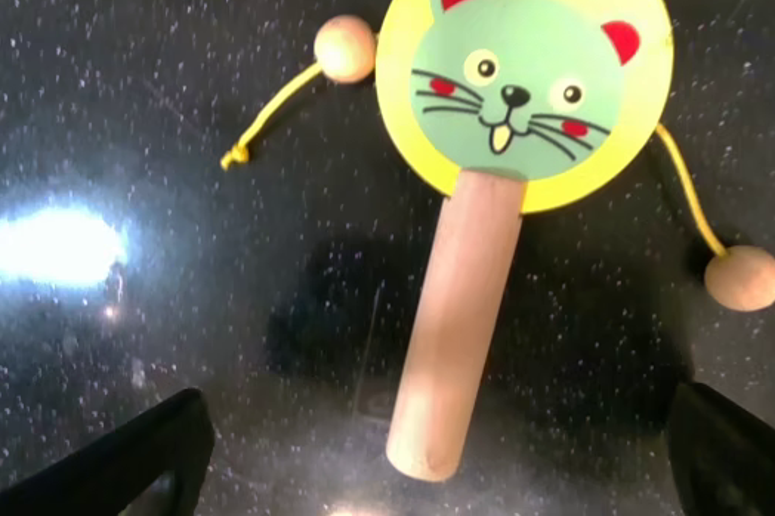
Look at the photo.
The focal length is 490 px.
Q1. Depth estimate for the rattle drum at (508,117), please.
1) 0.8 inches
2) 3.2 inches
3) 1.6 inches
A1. 2

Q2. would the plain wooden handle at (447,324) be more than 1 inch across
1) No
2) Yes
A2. 1

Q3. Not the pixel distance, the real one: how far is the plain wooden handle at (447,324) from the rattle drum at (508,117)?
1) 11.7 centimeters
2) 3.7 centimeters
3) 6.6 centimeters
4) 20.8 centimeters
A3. 2

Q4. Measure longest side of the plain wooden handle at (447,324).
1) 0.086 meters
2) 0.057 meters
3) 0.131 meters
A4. 2

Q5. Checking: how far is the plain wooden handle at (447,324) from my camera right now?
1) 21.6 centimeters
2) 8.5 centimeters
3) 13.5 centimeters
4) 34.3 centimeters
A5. 2

